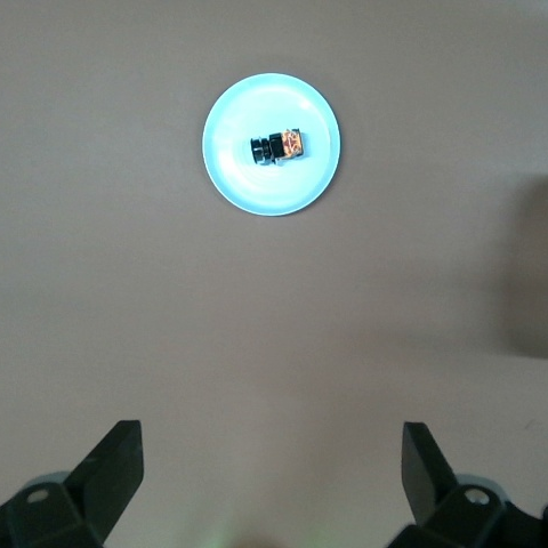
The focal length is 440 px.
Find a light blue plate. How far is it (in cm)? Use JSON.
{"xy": [263, 105], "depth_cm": 59.5}
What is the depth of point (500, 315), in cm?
62.6
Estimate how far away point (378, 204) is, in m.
0.613
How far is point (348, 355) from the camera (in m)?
0.647
